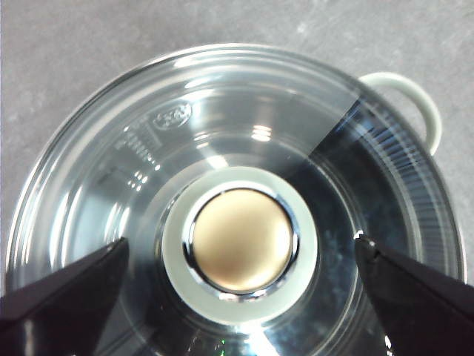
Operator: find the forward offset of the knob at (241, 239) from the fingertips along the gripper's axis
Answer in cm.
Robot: About 0.8 cm.
